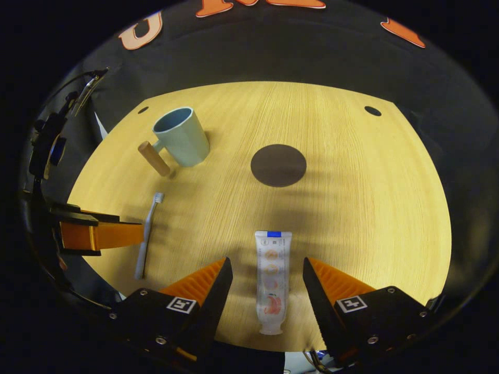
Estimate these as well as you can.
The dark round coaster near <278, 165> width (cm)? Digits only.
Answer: 8.2
